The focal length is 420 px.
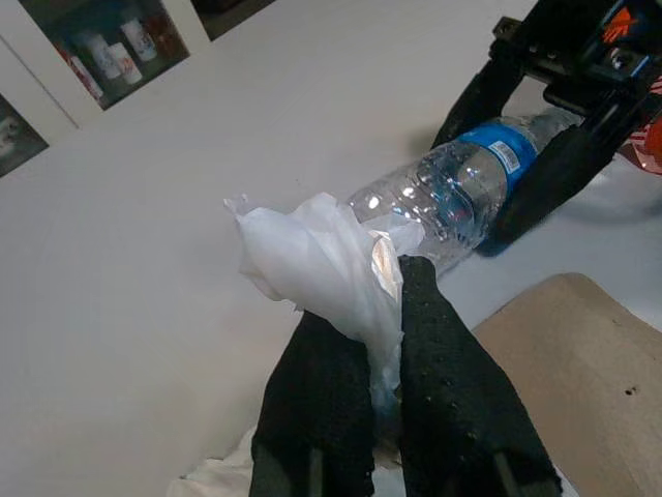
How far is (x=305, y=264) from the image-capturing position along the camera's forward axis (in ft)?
0.208

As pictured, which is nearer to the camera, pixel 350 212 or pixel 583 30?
pixel 350 212

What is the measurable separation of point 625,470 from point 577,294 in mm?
69

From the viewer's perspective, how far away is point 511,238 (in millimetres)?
195

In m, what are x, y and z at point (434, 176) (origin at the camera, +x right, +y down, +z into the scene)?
(0.044, -0.032, 0.188)

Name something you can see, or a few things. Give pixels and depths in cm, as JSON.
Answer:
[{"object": "tissue", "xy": [310, 254], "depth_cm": 6.4}, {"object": "bottle", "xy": [454, 192], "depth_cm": 18.5}]

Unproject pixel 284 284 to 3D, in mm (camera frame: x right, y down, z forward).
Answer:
(-8, 6, 65)

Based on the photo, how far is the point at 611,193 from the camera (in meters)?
0.213

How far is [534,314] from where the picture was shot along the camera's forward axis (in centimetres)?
17.9

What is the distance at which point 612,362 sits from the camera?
0.159m

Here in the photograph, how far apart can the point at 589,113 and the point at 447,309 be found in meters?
0.157

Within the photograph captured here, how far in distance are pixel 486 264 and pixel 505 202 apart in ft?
0.104

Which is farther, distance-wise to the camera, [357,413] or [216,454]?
[216,454]

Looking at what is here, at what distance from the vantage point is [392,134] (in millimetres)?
302

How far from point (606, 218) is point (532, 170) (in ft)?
0.167

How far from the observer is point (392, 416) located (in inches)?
2.63

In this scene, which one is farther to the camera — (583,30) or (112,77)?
(112,77)

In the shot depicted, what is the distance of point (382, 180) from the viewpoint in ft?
0.627
